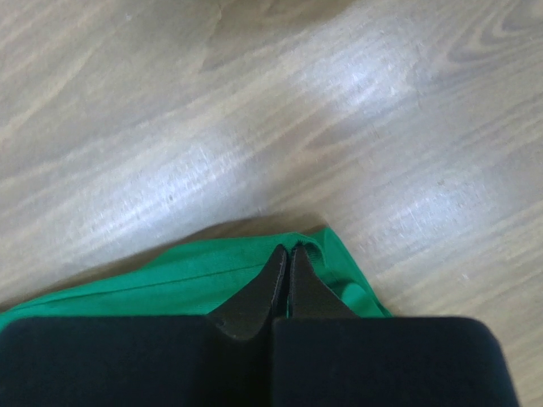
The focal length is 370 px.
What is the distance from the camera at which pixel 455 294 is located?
0.643 ft

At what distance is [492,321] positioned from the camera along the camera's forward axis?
0.197 m

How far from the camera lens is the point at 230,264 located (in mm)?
200

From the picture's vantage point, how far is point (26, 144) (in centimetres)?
19.9

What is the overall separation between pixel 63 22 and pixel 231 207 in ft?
0.390

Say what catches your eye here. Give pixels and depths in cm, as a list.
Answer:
- worktop [452, 127]: 17.8 cm

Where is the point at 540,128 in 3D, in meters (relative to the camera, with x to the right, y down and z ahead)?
(0.136, -0.038, 0.174)

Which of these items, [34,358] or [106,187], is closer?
[34,358]

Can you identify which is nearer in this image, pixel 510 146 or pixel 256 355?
pixel 256 355

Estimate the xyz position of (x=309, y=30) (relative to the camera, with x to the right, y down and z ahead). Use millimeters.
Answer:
(18, -82, 175)

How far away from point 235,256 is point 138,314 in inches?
2.59

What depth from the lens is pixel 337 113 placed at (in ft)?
0.596

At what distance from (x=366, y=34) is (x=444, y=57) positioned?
0.130 ft

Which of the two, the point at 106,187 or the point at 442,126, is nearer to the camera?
the point at 442,126

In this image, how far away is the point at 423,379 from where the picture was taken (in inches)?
1.16

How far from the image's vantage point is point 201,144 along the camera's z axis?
19.1 cm

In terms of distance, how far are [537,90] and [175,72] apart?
7.03 inches

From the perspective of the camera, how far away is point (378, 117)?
18.0 centimetres
